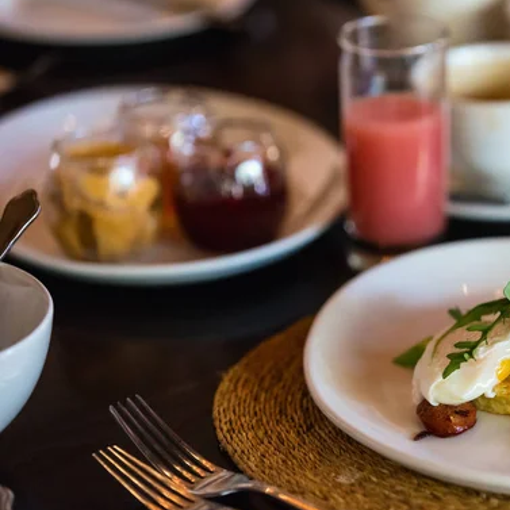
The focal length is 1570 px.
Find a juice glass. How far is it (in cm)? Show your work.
Location: (395, 133)
Endpoints: (392, 252), (395, 19)
Span in the image = √((395 − 392)² + (252 − 19)²) = 233 px
True span ≈ 14.2 cm
Distance = focal length × true span ÷ span in the image = 1570 × 14.2 ÷ 233 = 95.7 cm
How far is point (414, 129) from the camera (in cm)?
94.5
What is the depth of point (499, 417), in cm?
77.1
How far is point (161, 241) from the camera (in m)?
0.987
